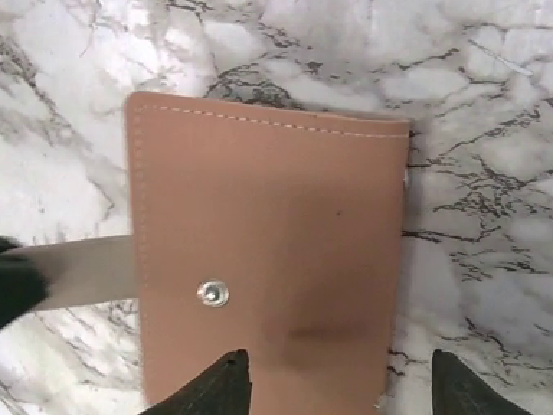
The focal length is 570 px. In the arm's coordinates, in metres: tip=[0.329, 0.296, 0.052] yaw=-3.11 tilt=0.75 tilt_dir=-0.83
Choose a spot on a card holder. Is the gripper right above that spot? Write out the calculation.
Card holder: at (268, 208)
Where the gripper would land: (381, 337)
Error right in the image ≈ -0.023 m
Error up in the image ≈ 0.040 m
Image right, in the arm's axes = (cos(yaw), sin(yaw)) = (cos(-3.11), sin(-3.11)) = (-1.000, -0.032)
Image up, in the arm's axes = (-sin(yaw), cos(yaw)) = (0.032, -1.000)
Move = error right × image right + error up × image up = -0.023 × (-1.000, -0.032) + 0.040 × (0.032, -1.000) = (0.024, -0.039) m
New position = tip + move = (0.329, 0.296) + (0.024, -0.039) = (0.353, 0.257) m
Length of the move = √(0.024² + (-0.039)²) = 0.046 m
Lined up (within 0.02 m)? 0.046 ≥ 0.02, so no
